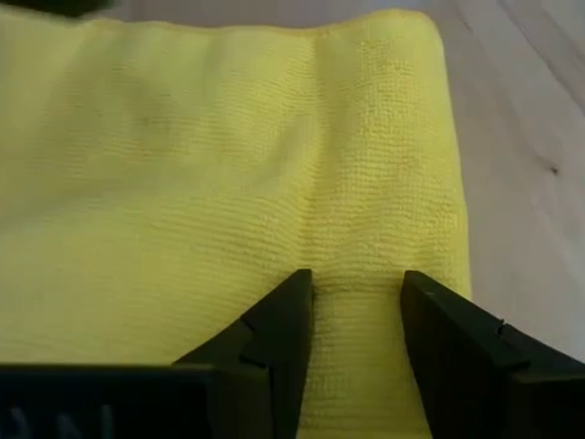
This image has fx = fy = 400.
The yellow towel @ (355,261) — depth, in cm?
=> Approximately 10.9 centimetres
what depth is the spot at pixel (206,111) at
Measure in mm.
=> Approximately 141 millimetres
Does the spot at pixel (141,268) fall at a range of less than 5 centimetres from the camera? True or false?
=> False
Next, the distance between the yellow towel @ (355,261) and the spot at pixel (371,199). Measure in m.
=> Approximately 0.021 metres
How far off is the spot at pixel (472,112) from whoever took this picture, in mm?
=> Approximately 157 millimetres
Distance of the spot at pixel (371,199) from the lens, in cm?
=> Approximately 11.8 centimetres
